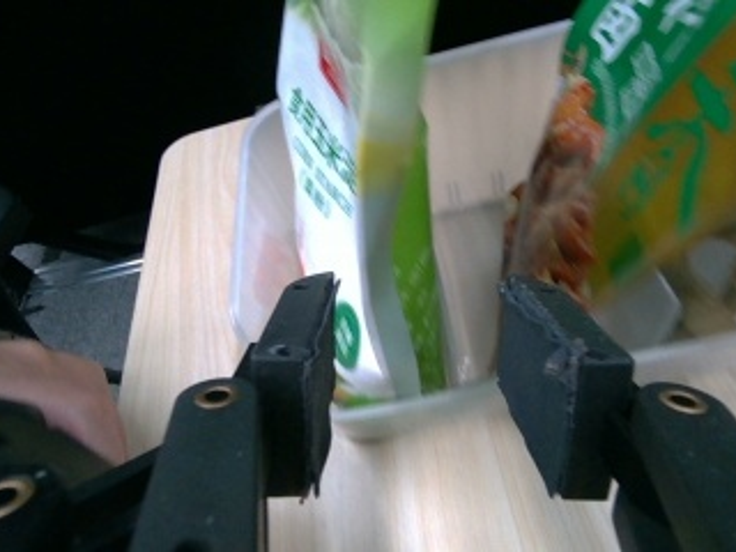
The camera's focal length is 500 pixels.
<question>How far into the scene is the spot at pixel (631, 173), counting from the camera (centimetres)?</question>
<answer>Somewhere near 16.7 centimetres.</answer>
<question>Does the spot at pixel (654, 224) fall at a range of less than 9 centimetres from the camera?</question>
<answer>No.</answer>
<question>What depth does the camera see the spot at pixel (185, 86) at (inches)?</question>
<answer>It's about 35.9 inches away.</answer>
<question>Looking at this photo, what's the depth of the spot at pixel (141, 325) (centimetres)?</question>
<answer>It's 29.8 centimetres away.</answer>
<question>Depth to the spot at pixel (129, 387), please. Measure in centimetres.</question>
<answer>Somewhere near 27.4 centimetres.</answer>
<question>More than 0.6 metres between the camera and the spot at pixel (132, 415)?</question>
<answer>No.</answer>
